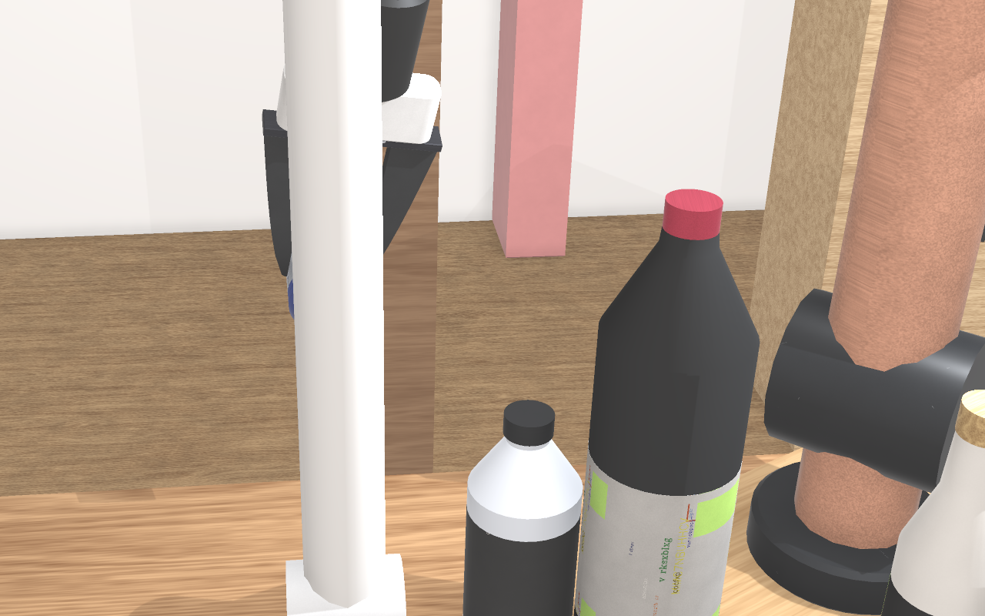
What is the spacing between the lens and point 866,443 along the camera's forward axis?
829mm

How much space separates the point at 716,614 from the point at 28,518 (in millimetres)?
484

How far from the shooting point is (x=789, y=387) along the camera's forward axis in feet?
2.774

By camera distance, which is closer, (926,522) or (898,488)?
(926,522)

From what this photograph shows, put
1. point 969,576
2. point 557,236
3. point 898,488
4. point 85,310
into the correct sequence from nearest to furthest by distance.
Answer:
point 969,576
point 898,488
point 85,310
point 557,236

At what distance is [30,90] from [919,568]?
2928 millimetres

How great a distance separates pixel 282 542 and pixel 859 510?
0.392m

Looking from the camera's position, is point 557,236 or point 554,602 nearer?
point 554,602

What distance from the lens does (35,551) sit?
2.952 feet

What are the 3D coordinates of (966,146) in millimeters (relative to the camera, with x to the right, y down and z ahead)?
(270, -92, 752)

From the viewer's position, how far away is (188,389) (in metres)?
2.768

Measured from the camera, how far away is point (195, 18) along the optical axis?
125.94 inches

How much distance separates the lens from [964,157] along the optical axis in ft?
2.477

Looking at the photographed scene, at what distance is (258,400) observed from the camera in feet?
8.985

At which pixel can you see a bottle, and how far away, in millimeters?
(667, 426), 699 millimeters

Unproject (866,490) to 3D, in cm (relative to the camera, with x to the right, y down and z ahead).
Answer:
(24.3, 11.8, 85.8)

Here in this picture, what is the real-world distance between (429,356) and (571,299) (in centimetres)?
98.3

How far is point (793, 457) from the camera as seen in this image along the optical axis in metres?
1.034
